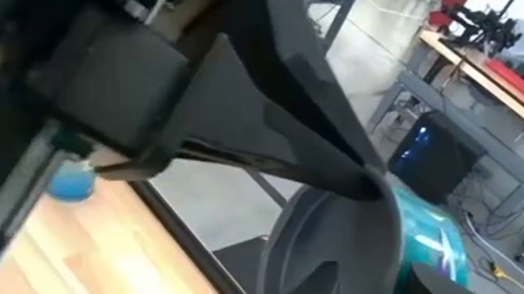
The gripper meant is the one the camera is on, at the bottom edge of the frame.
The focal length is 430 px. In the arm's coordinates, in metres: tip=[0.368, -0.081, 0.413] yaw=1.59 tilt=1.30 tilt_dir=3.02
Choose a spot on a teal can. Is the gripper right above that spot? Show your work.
Teal can: at (392, 232)
Going straight down, the gripper lands: below the picture
Offset right in the picture ≈ 0.008 m
Offset up in the picture ≈ 0.020 m
Picture right, in the arm's axes = (cos(yaw), sin(yaw)) = (cos(1.59), sin(1.59)) = (-0.019, 1.000)
Picture up, in the arm's axes = (-sin(yaw), cos(yaw)) = (-1.000, -0.019)
Move = offset right × picture right + offset up × picture up = 0.008 × (-0.019, 1.000) + 0.020 × (-1.000, -0.019) = (-0.020, 0.008) m
Goal = tip + move = (0.368, -0.081) + (-0.020, 0.008) = (0.348, -0.073) m
Length of the move = √((-0.020)² + 0.008²) = 0.022 m
Lined up (within 0.02 m)? 0.022 ≥ 0.02, so no
